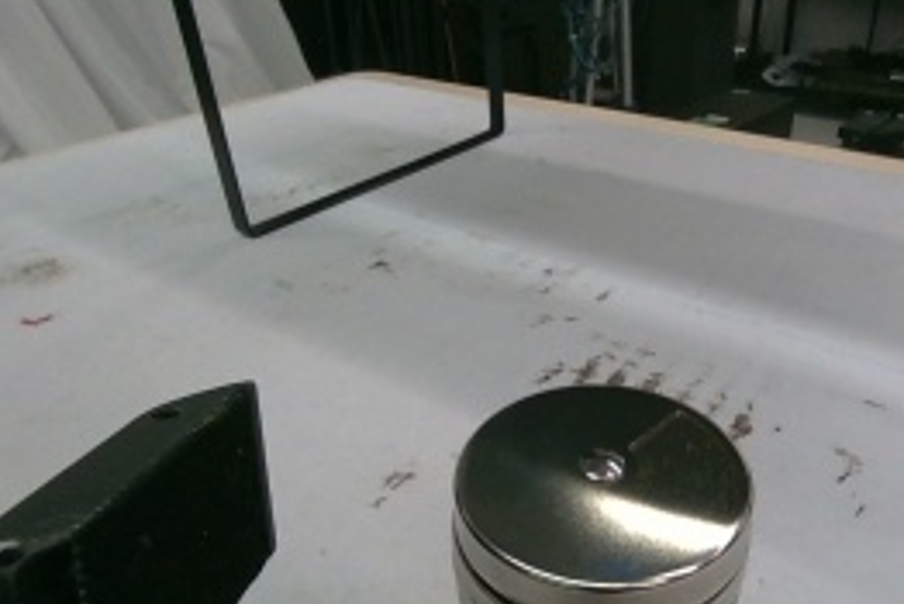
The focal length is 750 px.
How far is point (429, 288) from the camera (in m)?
0.314
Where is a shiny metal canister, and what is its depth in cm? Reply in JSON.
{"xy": [602, 522], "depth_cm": 9.3}
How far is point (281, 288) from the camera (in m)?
0.317
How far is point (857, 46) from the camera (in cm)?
295.3
